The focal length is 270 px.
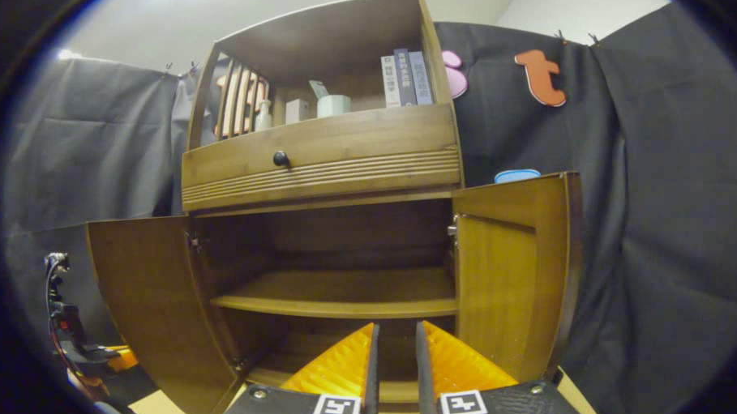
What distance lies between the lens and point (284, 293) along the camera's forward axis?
589 mm

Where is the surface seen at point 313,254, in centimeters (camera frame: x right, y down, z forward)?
(-18.4, 17.7, 83.6)

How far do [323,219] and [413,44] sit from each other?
0.70 meters

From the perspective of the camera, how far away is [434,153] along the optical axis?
0.39 meters

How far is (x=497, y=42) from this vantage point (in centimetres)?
76.6

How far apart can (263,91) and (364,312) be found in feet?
2.96

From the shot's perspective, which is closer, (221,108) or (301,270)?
(221,108)

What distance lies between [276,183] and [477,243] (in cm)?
33.7

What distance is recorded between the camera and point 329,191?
413 millimetres

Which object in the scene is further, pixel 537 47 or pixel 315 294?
pixel 537 47

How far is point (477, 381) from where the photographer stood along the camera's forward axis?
71 mm

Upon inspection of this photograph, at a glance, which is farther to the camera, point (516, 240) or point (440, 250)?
point (440, 250)

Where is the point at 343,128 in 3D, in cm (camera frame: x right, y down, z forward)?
(-4.3, -14.7, 41.1)

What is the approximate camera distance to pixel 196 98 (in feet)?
1.65

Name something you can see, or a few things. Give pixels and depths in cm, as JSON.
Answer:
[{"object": "pale cup", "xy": [332, 104], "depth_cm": 56.6}, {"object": "shoe cabinet", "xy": [327, 163], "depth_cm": 41.5}, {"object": "small bottle", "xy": [263, 114], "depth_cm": 68.9}]

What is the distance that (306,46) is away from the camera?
0.66m

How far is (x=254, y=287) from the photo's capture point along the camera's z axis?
0.63m

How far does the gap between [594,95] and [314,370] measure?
120.0 cm
